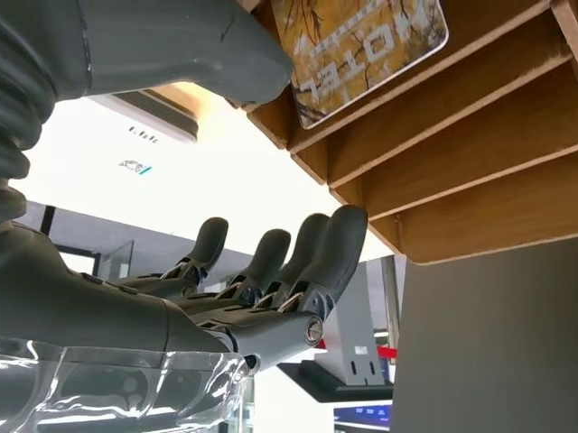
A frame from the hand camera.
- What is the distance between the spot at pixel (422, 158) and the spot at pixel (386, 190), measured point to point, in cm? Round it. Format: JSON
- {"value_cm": 2}
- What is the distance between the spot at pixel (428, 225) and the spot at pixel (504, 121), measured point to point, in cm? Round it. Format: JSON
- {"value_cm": 6}
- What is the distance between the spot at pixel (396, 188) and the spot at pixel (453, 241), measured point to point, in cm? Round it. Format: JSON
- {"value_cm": 3}
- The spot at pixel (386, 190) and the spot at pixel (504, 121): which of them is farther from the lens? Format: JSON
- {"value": "spot at pixel (386, 190)"}
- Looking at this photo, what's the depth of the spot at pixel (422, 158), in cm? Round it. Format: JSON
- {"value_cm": 16}
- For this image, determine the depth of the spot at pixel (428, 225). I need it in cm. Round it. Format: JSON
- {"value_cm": 18}
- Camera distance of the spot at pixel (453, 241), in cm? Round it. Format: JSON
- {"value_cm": 17}
